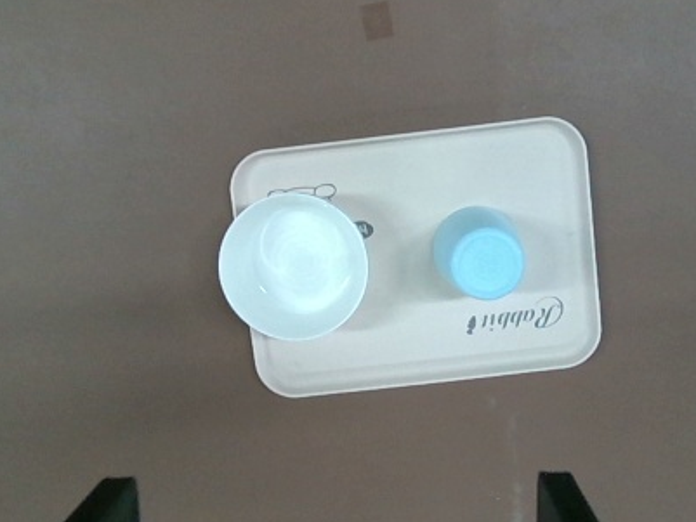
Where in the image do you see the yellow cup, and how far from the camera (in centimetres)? Yellow cup not visible.
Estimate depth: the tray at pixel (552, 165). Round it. Around 57cm.
